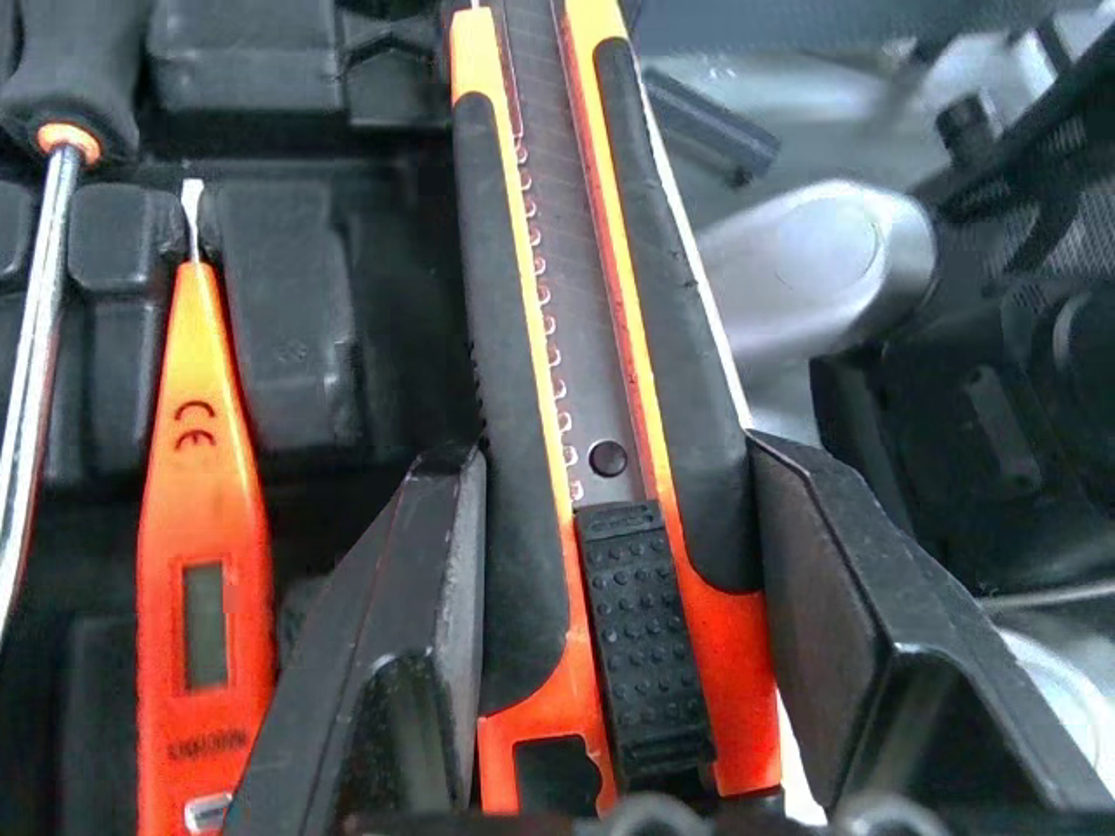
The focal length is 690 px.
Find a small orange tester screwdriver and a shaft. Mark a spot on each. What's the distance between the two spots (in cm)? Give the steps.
Small orange tester screwdriver: at (202, 561), depth ≈ 9.2 cm
Shaft: at (32, 382), depth ≈ 9.7 cm
Offset across the image ≈ 3.7 cm
Depth offset = 9.7 - 9.2 = 0.5 cm
Total distance = sqrt(offset across the image^2 + depth offset^2) = sqrt(3.7^2 + 0.5^2) = 3.7 cm
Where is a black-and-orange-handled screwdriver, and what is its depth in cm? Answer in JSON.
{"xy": [67, 94], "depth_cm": 11.3}
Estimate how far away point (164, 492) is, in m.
0.096
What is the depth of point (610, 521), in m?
0.091
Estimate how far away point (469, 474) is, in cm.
8.7
